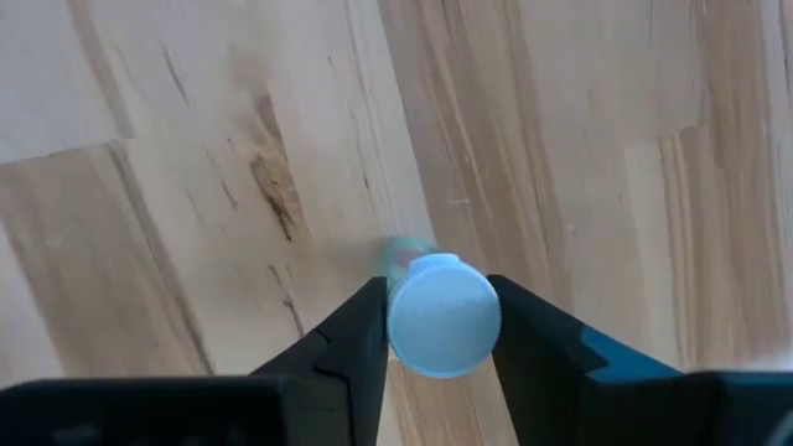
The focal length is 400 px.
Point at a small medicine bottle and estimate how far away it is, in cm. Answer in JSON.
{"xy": [442, 315], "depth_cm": 8.8}
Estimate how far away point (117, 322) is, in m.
0.131
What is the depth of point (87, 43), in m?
0.121
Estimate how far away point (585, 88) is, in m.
0.159
